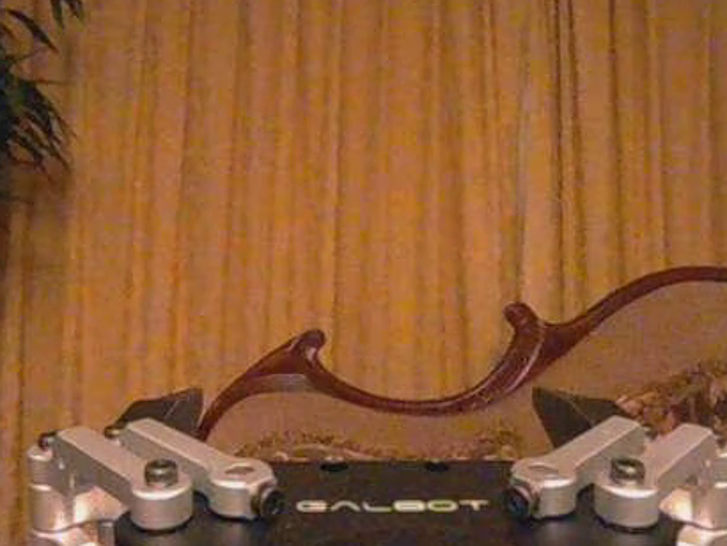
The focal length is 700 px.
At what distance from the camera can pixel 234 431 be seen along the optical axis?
5.839ft

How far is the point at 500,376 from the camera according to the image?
190.9 centimetres

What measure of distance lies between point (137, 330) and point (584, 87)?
5.820 ft

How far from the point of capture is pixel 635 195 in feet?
8.103

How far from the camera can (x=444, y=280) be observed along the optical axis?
95.66 inches

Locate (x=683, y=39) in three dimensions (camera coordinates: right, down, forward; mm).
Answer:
(1146, -838, 2498)

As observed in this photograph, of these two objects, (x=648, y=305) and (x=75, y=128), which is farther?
(x=75, y=128)

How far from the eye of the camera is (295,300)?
2394 mm

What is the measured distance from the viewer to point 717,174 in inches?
98.31

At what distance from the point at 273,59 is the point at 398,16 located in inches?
18.21

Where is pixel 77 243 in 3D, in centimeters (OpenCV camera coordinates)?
(-97.8, -10.1, 233.6)

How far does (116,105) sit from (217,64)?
1.236ft

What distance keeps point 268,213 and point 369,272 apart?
0.401m

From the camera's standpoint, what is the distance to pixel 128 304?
7.747 ft

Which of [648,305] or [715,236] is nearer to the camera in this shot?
[648,305]

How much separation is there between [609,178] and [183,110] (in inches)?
59.02

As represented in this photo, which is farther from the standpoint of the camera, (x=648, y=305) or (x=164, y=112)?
(x=164, y=112)

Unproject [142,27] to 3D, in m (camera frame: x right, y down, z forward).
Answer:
(-0.770, -0.857, 2.357)

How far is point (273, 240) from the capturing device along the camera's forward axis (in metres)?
2.386

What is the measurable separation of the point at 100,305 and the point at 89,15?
39.66 inches

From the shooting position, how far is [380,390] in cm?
239.9
